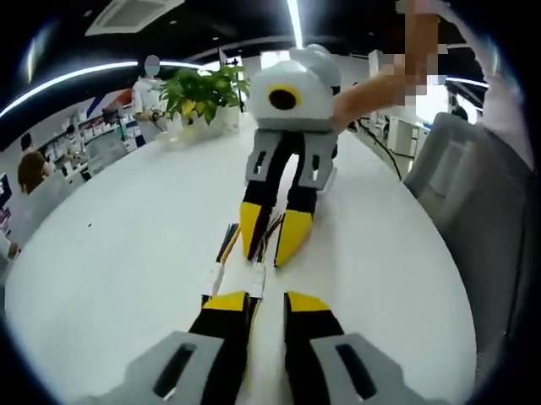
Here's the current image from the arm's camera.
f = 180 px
Comparing the surface at x=315, y=119 with the surface at x=210, y=107, the object at greater depth is the surface at x=210, y=107.
Judging by eye, the surface at x=314, y=134 is 0.161 m from the camera.
The straight-line distance between the surface at x=210, y=107 and the surface at x=200, y=341 is 0.664 m.
Measured from the camera, the closer of the surface at x=261, y=334 and the surface at x=311, y=261 is the surface at x=261, y=334.
In this image, the depth of the surface at x=200, y=341 is roughly 0.051 m.
